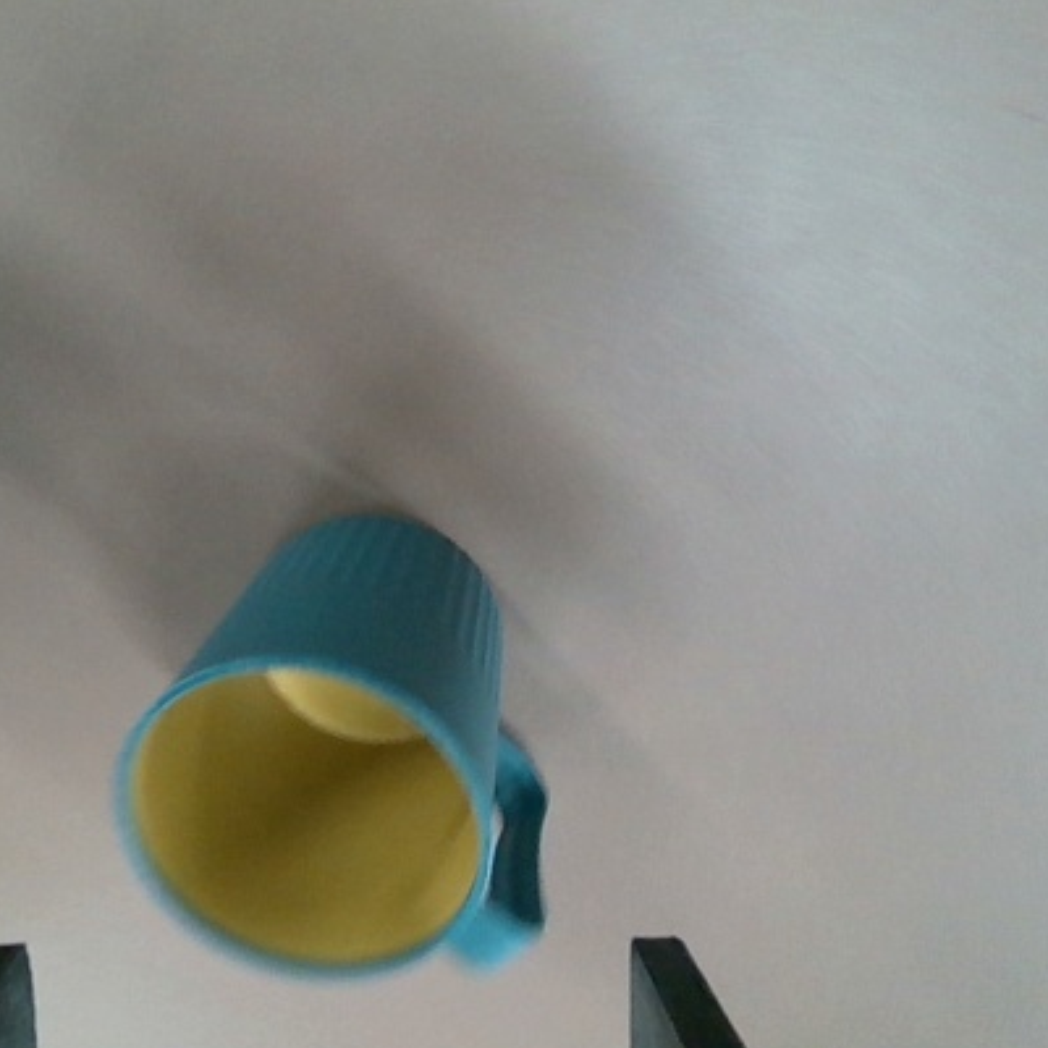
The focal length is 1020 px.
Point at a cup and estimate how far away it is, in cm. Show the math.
Location: (331, 805)
Opposite edges: (331, 522), (331, 973)
Size in the image = 973 - 522 = 451 px
True size ≈ 11.5 cm
Distance = focal length * true size / size in the image = 1020 * 11.5 / 451 = 26.0 cm
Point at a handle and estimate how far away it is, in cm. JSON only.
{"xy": [506, 926], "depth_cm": 23.3}
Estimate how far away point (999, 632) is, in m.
0.27
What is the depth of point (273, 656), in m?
0.20
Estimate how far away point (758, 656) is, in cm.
28.5
